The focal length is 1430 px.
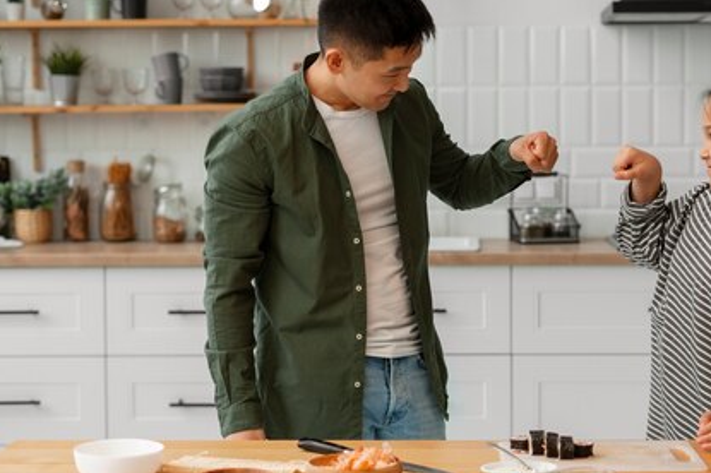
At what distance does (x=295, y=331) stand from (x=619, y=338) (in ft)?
5.79

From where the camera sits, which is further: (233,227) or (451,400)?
(451,400)

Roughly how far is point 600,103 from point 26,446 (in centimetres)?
289

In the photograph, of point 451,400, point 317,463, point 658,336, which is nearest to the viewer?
point 317,463

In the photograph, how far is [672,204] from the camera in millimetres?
2620

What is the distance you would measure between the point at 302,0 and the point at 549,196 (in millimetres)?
1042

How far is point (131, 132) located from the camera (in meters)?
4.92

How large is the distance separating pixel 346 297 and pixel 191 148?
238cm

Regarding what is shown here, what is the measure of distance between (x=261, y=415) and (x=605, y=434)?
1.85m

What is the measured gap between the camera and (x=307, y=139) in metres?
2.63

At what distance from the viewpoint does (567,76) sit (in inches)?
189

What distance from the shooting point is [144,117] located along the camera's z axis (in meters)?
4.91

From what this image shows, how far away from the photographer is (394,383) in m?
2.67

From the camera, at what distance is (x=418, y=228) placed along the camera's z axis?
2.72 metres

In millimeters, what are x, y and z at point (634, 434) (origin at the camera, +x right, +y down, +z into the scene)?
(823, 584, 4194)

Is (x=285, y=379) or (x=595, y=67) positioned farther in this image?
(x=595, y=67)

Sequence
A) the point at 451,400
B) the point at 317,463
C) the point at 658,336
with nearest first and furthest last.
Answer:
the point at 317,463
the point at 658,336
the point at 451,400

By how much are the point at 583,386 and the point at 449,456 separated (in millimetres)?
2078

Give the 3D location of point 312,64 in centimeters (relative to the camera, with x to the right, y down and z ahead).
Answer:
(-8, -33, 273)

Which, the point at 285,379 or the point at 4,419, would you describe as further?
the point at 4,419

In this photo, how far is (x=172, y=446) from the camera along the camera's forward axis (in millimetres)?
2296

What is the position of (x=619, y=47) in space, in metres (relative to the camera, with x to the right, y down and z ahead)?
(0.89, -0.64, 4.77)

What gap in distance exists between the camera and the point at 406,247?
269cm
